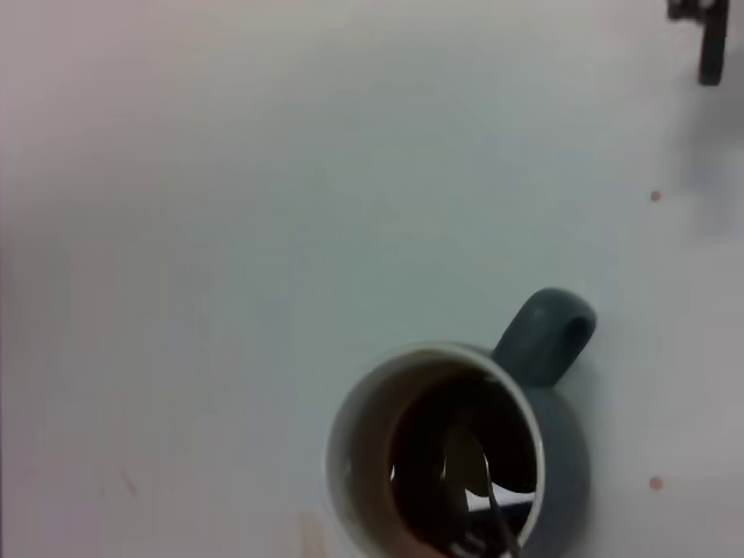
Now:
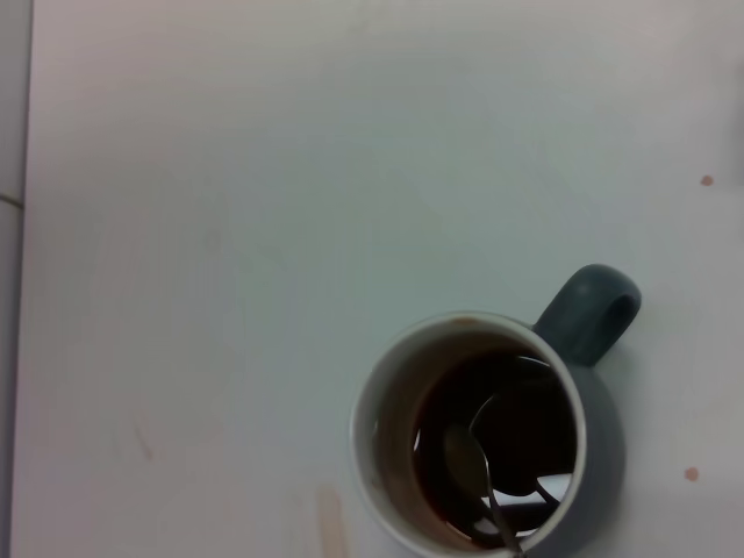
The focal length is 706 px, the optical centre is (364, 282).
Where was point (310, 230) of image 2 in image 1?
[279, 264]
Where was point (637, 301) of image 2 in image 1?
[592, 321]
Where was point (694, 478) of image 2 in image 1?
[659, 487]
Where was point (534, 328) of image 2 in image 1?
[492, 354]
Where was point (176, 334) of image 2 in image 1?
[152, 374]
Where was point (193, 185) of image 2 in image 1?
[161, 225]
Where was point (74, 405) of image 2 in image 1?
[57, 451]
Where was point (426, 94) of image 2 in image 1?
[382, 126]
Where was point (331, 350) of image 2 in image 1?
[306, 381]
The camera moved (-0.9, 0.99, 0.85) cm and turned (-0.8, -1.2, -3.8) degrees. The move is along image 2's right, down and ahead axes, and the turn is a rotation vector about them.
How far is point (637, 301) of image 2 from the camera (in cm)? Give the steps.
Match in image 1: (592, 321)
Lens distortion: small
Without the rotation = (592, 321) rotated by (0.8, 1.2, 3.8) degrees = (605, 327)
Shift in x = 605 - 637 = -32 px
Pixels from centre = 605 - 364 = 241 px
Depth = (focal length * move right - pixels from centre * move ahead) / shift = (706 * (-0.9) - 241 * 0.85) / (-32) = (-635.4 - 204.85) / (-32) = -840.25 / (-32) = 26.3 cm
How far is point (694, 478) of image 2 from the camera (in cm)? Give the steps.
Match in image 1: (659, 487)
Lens distortion: small
Without the rotation = (659, 487) rotated by (0.8, 1.2, 3.8) degrees = (661, 498)
Shift in x = 661 - 694 = -33 px
Pixels from centre = 661 - 364 = 297 px
Depth = (focal length * move right - pixels from centre * move ahead) / shift = (706 * (-0.9) - 297 * 0.85) / (-33) = (-635.4 - 252.45) / (-33) = -887.85 / (-33) = 26.9 cm
